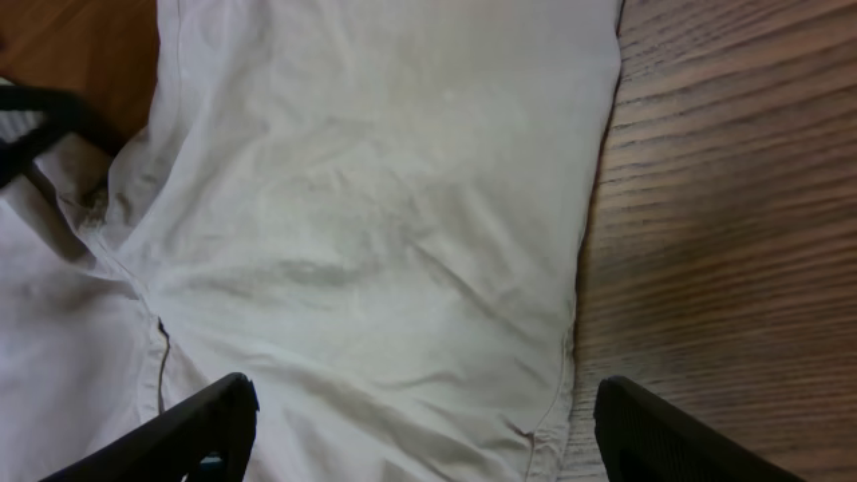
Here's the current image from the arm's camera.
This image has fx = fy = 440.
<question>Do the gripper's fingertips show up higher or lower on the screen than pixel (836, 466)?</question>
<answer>Higher.</answer>
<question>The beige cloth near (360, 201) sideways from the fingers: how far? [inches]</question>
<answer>1.5 inches to the left.</answer>
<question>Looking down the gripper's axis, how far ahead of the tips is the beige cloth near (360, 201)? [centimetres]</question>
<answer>16.0 centimetres.</answer>
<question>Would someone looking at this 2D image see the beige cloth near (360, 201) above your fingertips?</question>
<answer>Yes.</answer>
